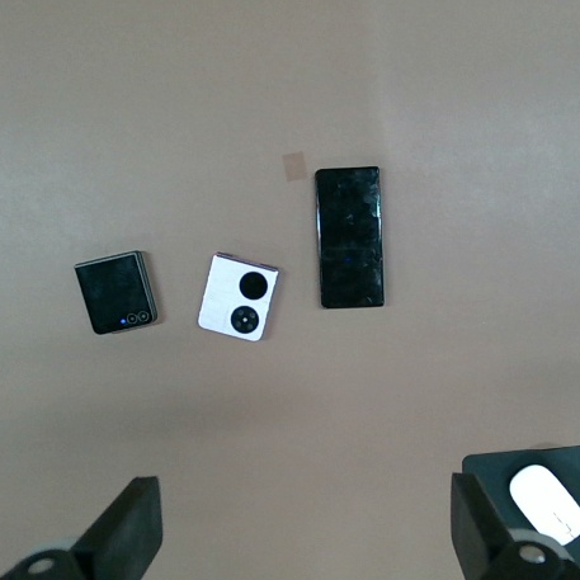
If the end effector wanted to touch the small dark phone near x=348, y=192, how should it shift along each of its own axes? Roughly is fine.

2 cm right / 15 cm up / 40 cm forward

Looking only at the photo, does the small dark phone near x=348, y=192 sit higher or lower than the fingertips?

higher

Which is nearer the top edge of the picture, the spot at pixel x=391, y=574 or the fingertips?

the fingertips

